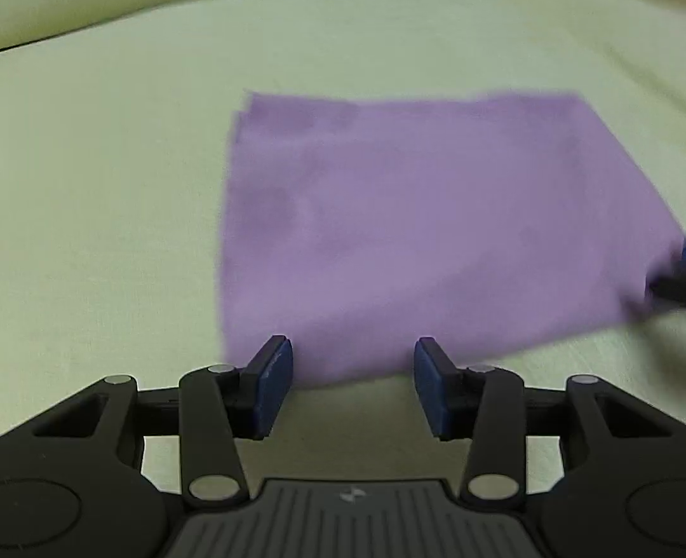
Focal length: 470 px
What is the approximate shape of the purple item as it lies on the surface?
It is roughly four-sided, with its lower right corner extending outward.
Report the depth value at the point at (610, 40).
43.5 cm
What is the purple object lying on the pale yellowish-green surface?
A piece of cloth
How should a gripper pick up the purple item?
It should pinch an edge or corner of the item and lift it gently.
Please determine whether the point at (336, 367) is closer to the camera than the purple cloth seen at (418, 231). Reply YES or NO.
YES
